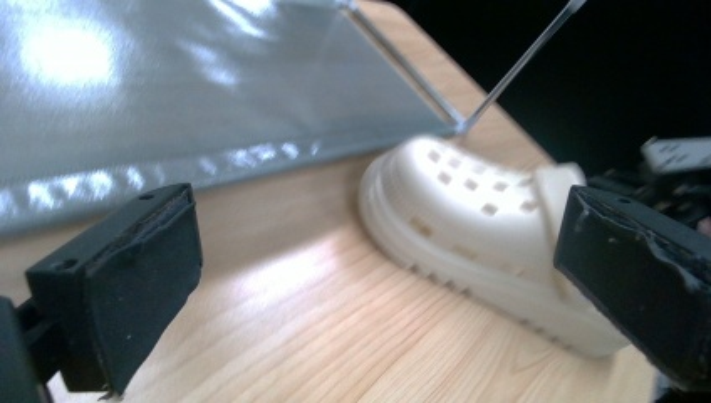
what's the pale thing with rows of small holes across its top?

a clog-style shoe

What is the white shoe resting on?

The white shoe is resting on a light wood-grain surface.

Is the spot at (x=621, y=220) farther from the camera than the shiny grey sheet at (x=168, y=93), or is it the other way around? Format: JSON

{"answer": "shiny grey sheet at (x=168, y=93)"}

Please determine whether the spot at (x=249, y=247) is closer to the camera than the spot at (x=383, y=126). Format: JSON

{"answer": true}

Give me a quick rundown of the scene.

A light wood-grain surface holds a white clog-style shoe with holes in it, next to a shiny grey panel with a thin metal bar along its edge. Two dark gripper fingers come in from the left and right sides. The top right background is black and the image is a bit blurry.

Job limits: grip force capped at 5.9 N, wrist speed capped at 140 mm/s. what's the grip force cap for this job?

5.9 N

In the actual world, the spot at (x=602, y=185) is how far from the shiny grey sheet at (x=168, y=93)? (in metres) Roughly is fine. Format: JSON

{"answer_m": 0.45}

